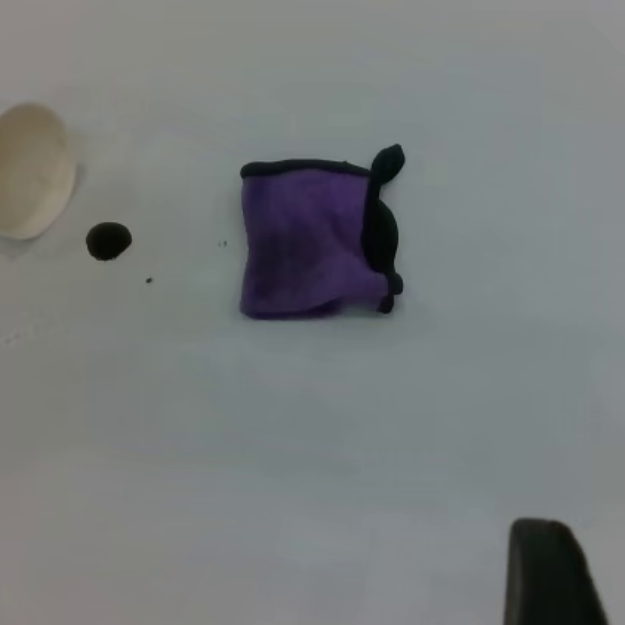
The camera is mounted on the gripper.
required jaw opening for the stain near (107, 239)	28mm
